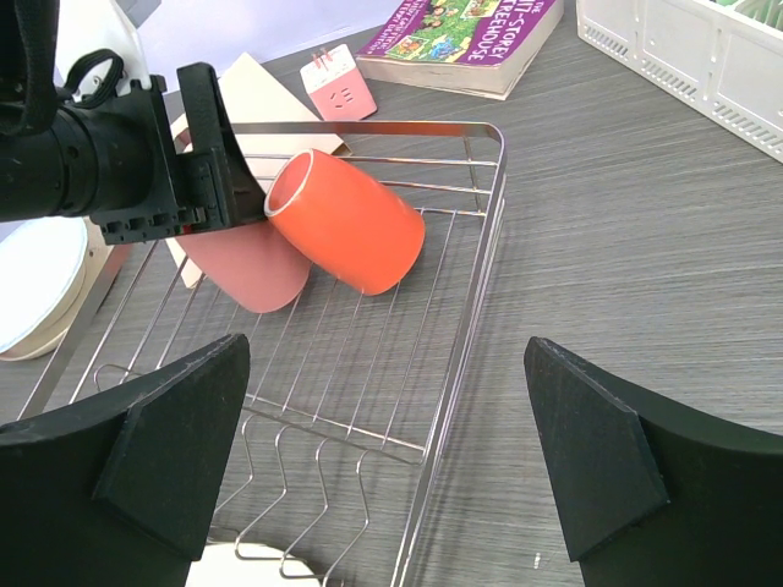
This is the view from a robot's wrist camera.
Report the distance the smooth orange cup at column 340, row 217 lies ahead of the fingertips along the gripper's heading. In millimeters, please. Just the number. 168
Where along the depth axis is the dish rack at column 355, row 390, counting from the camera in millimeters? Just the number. 389
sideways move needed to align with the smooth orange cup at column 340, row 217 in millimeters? left by 34
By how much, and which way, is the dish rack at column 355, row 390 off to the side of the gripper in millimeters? left by 28
